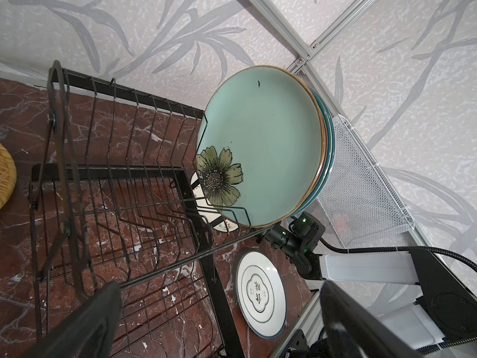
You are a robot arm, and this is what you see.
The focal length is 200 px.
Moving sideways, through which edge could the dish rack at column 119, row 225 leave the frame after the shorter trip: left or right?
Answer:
Left.
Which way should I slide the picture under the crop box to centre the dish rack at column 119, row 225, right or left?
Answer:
Right.
